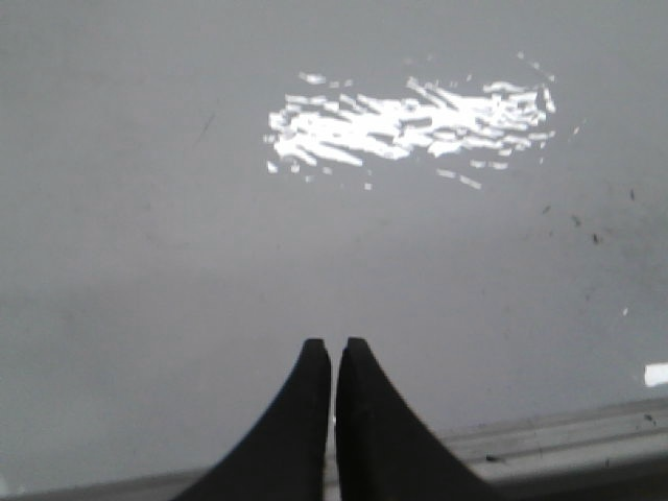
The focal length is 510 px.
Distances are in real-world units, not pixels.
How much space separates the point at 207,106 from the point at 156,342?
0.325ft

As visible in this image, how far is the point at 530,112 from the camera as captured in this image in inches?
9.12

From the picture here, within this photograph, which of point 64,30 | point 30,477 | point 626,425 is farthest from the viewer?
point 64,30

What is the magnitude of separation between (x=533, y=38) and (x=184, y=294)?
195 mm

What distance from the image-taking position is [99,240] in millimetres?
200

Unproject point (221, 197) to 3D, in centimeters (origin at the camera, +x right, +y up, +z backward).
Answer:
(-4.6, 1.3, -20.9)

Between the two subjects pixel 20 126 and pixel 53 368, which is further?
pixel 20 126

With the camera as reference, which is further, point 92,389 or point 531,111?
point 531,111

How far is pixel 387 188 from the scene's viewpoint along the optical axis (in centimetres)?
21.6

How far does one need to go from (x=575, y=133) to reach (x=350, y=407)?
0.634ft

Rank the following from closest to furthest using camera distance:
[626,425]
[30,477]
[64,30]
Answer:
[30,477], [626,425], [64,30]

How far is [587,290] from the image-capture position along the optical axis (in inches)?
8.21

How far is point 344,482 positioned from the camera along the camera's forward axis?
0.091m

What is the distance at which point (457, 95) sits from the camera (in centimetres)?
23.1

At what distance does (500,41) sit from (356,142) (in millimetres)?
87

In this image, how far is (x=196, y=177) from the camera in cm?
21.1

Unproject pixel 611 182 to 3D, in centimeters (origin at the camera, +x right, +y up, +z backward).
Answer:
(11.9, 2.1, -22.4)

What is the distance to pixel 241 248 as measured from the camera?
8.01 inches

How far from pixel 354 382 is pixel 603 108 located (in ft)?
0.667

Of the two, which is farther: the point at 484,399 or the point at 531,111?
the point at 531,111

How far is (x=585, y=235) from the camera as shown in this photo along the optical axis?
0.709 ft

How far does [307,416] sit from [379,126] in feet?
0.537

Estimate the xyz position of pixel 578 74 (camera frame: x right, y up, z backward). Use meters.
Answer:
(0.112, 0.071, -0.239)
